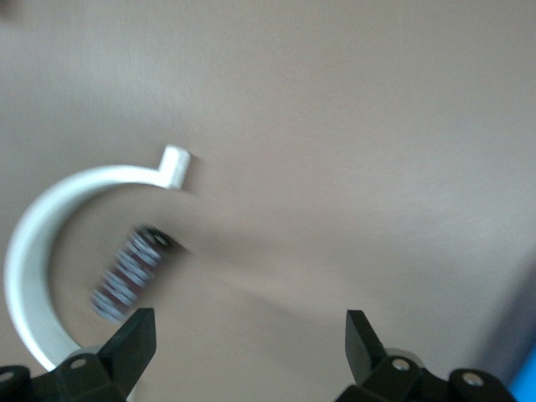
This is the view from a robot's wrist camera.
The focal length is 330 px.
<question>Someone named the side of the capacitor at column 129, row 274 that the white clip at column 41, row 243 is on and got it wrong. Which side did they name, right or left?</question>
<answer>Right.</answer>
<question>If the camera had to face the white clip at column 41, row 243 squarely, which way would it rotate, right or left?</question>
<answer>Left.</answer>
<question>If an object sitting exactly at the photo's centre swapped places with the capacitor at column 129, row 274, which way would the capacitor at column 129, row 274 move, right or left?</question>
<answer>Right.</answer>
